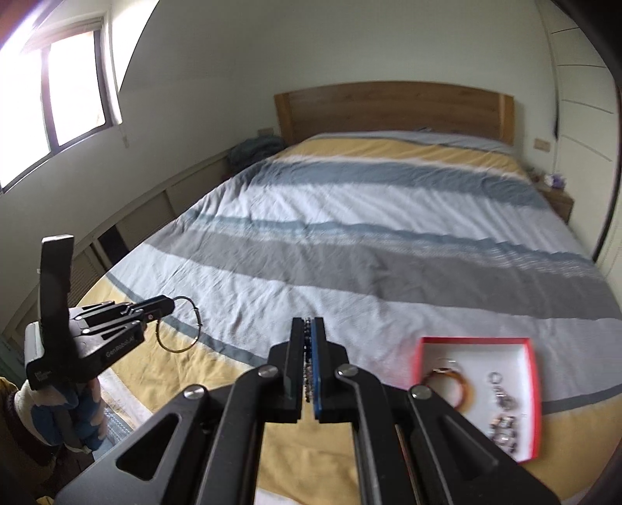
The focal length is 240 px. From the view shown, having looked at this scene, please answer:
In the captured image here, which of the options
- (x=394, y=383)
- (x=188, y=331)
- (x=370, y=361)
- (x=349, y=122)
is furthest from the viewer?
(x=349, y=122)

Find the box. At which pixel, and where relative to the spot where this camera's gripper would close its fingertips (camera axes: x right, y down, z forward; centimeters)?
(477,341), offset (26.2, 8.7, 15.7)

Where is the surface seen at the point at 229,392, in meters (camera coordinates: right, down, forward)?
(-0.027, 0.045, 0.070)

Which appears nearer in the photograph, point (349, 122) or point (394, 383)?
point (394, 383)

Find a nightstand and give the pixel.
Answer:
[557, 198]

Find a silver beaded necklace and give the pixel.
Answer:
(307, 369)

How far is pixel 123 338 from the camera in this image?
135 millimetres

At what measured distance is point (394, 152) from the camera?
1171 mm

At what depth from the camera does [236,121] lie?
1.852 metres

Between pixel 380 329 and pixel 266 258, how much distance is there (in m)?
0.345

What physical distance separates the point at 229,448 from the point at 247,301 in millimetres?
461

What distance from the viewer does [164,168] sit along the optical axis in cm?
134.2

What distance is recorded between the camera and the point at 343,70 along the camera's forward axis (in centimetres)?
132.6

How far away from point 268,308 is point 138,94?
163.8cm

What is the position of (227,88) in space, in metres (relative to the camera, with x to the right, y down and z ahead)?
(-0.713, -1.542, 1.628)

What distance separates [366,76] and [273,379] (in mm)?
1885

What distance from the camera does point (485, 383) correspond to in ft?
0.830

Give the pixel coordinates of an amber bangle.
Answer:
[450,383]

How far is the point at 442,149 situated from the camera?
3.589 ft

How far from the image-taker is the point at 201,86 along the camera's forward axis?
4.551ft

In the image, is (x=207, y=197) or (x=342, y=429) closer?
(x=342, y=429)
